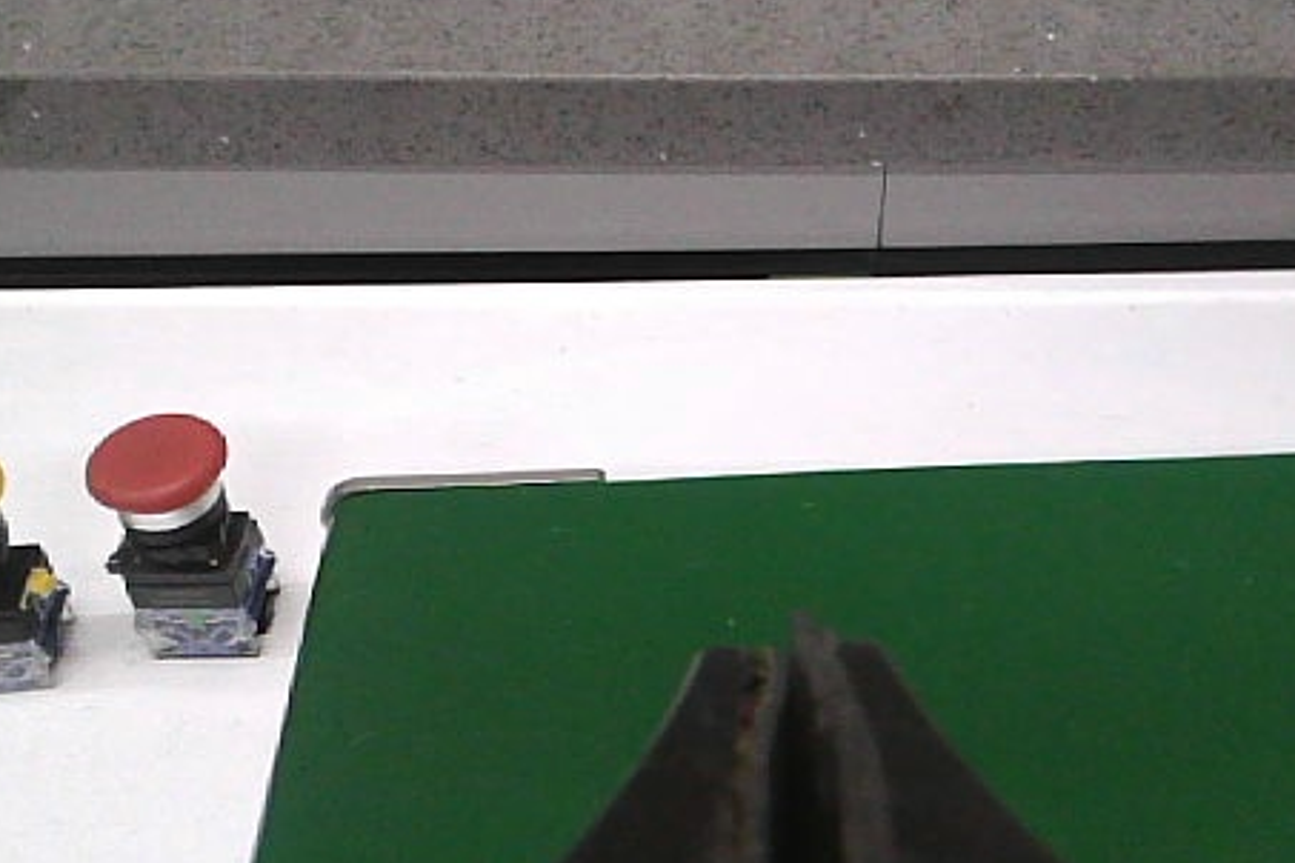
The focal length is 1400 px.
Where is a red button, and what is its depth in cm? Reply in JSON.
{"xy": [158, 464], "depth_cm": 40.5}
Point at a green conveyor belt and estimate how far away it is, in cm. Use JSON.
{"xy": [1282, 692], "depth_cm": 35.7}
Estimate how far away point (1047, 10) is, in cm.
57.3
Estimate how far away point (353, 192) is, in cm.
56.5
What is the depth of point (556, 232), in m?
0.585
